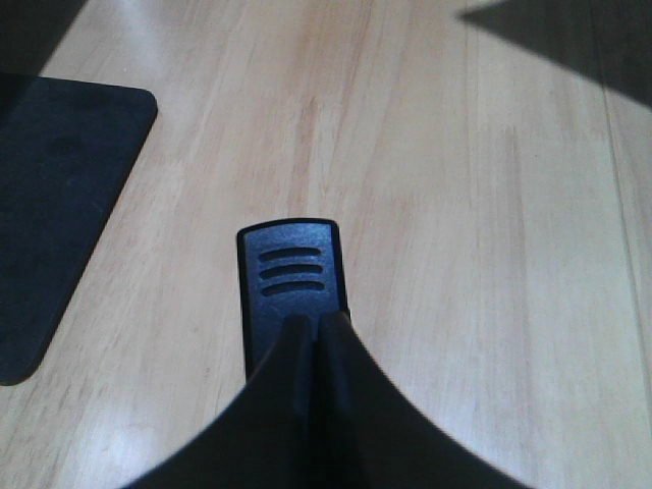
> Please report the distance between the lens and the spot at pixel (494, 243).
24.5 cm
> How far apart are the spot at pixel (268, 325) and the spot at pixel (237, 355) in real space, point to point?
9.0 cm
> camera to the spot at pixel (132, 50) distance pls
35.3 cm
